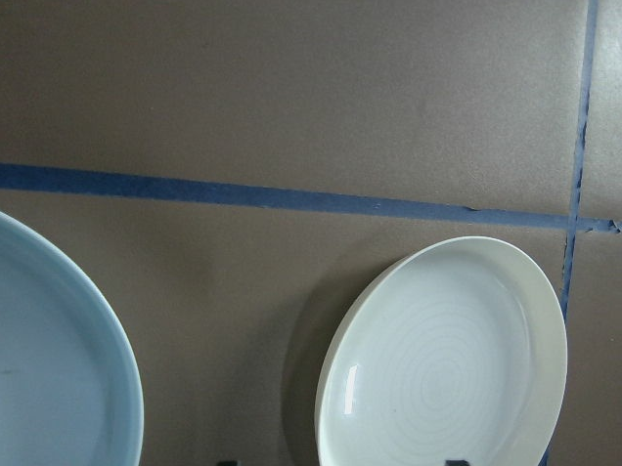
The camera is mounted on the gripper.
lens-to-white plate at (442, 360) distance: 266mm
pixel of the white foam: no white foam in view
